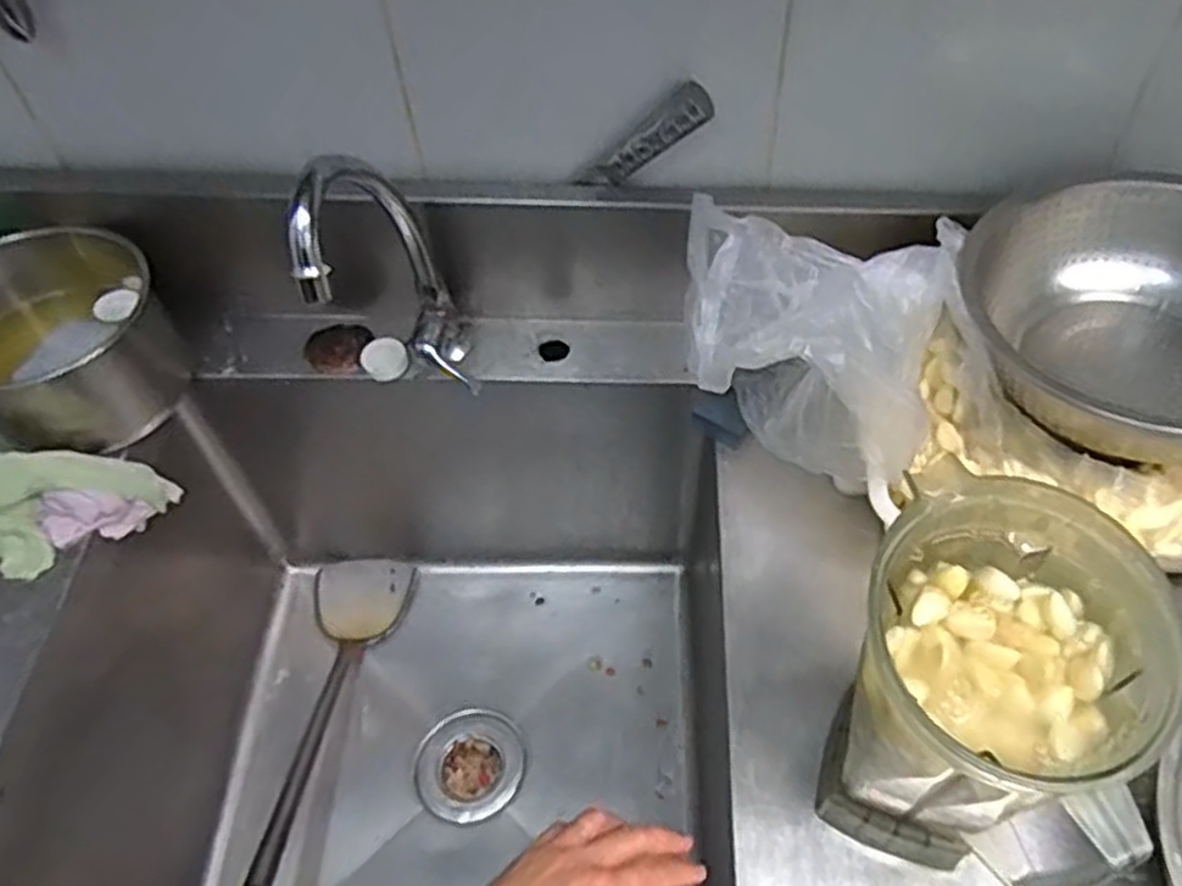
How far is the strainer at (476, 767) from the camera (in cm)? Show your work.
Endpoints: (469, 708), (469, 825)
Physical size ≈ 13.1 cm
Apparent size = 825 - 708 = 117 px
Focal length ≈ 870 px
Depth = focal length * physical size / apparent size = 870 * 13.1 / 117 = 97.4 cm
